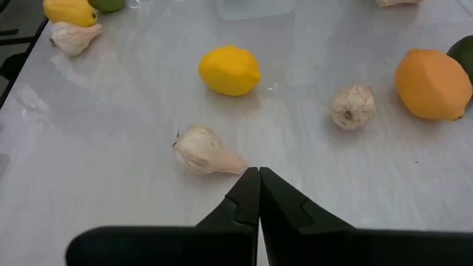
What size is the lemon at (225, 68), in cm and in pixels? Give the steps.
Real span ≈ 6.6 cm
Opposite edges: (200, 60), (260, 80)
Apparent span = sqrt((260 - 200)^2 + (80 - 60)^2) = 63 px
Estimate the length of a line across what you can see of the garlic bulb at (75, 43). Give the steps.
Real span ≈ 3.8 cm
Opposite edges: (74, 55), (77, 25)
Apparent span = sqrt((77 - 74)^2 + (55 - 25)^2) = 30 px
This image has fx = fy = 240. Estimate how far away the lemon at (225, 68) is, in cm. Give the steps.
Distance from the camera = focal length * real span / apparent span = 240 * 6.6 / 63 = 25.1 cm
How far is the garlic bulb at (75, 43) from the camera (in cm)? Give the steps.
Distance from the camera = focal length * real span / apparent span = 240 * 3.8 / 30 = 30.4 cm
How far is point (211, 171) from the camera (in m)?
0.208
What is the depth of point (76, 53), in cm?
31.6
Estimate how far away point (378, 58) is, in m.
0.288
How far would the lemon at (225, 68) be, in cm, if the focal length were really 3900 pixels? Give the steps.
Distance from the camera = focal length * real span / apparent span = 3900 * 6.6 / 63 = 408.6 cm
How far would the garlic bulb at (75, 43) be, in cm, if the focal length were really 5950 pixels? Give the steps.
Distance from the camera = focal length * real span / apparent span = 5950 * 3.8 / 30 = 753.7 cm
